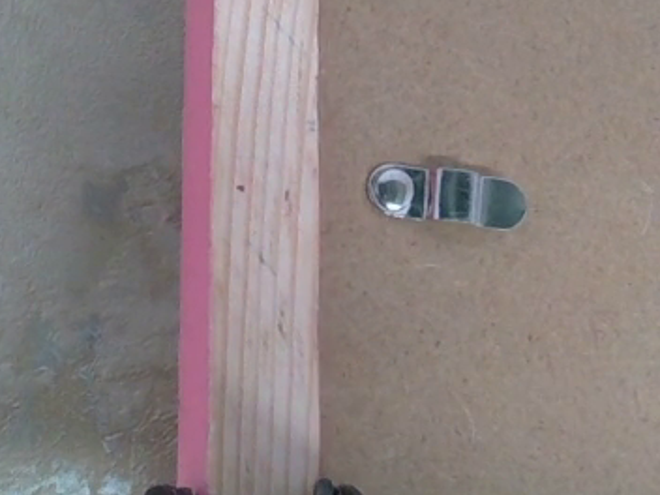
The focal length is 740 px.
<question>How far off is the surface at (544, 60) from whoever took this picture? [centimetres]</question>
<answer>Roughly 16.6 cm from the viewpoint.</answer>
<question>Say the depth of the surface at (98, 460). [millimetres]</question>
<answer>The depth is 145 mm.</answer>
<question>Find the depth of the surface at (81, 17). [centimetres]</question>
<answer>The camera is 14.8 cm from the surface at (81, 17).</answer>
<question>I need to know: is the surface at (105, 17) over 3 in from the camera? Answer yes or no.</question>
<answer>Yes</answer>
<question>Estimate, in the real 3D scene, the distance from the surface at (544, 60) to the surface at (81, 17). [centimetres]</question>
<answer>The distance is about 10.0 cm.</answer>
